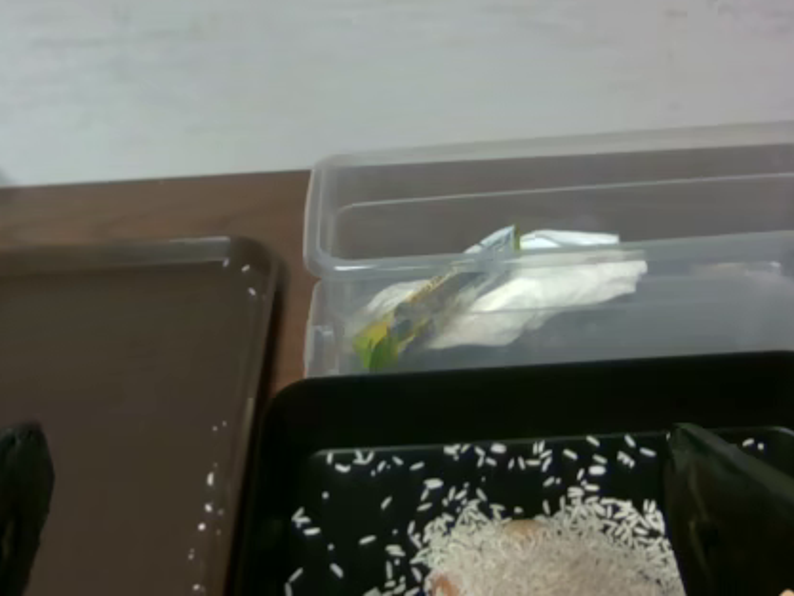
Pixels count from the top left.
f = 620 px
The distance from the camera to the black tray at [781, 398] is 29 cm.
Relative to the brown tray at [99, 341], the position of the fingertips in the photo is lower.
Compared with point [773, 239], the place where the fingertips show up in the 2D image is lower.
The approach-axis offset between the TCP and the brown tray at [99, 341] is 26 cm.
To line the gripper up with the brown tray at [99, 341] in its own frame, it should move 16 cm to the left and 15 cm down.
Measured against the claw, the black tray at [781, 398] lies right.
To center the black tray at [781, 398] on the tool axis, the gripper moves 20 cm to the right and 11 cm down.
